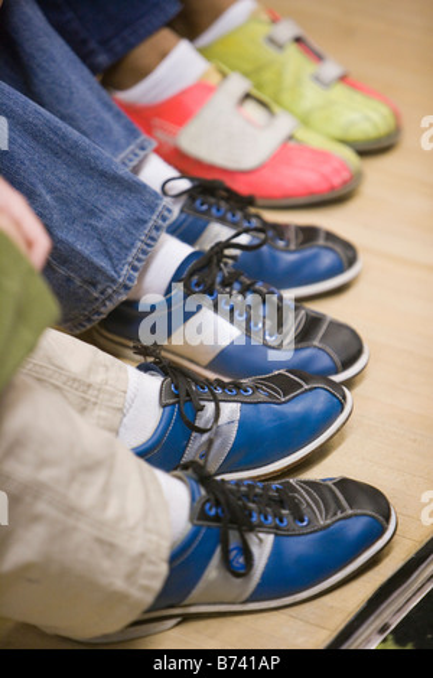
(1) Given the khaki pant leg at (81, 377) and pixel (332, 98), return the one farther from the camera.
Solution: Pixel (332, 98)
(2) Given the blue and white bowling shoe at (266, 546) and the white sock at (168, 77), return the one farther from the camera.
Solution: The white sock
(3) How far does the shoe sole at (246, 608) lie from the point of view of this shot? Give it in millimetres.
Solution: 1045 millimetres
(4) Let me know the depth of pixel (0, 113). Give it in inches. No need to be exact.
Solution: 45 inches
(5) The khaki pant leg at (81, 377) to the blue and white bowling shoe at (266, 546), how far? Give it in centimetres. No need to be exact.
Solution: 21 centimetres
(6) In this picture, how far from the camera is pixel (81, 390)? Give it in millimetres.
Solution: 1016 millimetres
